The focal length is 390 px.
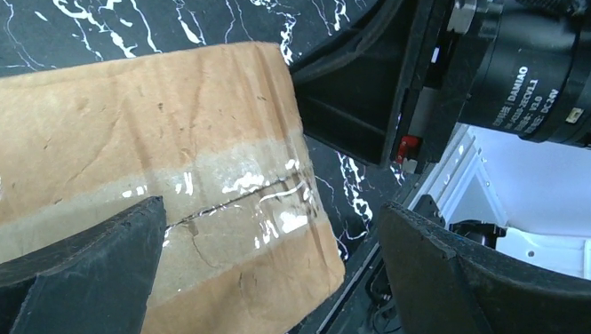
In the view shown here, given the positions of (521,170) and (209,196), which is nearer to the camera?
(209,196)

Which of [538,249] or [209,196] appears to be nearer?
[209,196]

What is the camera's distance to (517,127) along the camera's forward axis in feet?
0.547

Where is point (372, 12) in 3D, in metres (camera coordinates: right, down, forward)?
(0.037, -0.075, 0.186)

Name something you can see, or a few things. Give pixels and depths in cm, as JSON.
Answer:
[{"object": "box", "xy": [102, 141], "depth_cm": 13.3}]

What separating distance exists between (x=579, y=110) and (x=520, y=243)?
1.158 feet

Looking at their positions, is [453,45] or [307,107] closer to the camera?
[453,45]

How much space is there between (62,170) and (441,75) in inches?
5.76

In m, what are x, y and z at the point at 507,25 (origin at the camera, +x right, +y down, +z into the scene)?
(0.080, -0.054, 0.149)

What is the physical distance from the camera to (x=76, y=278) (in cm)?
8.3

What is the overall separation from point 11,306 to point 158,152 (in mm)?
89

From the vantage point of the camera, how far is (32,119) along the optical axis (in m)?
0.119

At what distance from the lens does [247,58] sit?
177 mm

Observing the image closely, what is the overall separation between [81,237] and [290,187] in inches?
3.97

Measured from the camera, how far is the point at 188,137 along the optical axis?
0.155 meters

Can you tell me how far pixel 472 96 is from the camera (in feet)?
0.524

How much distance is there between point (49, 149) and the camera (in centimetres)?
12.1

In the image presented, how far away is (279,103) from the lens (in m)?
0.183
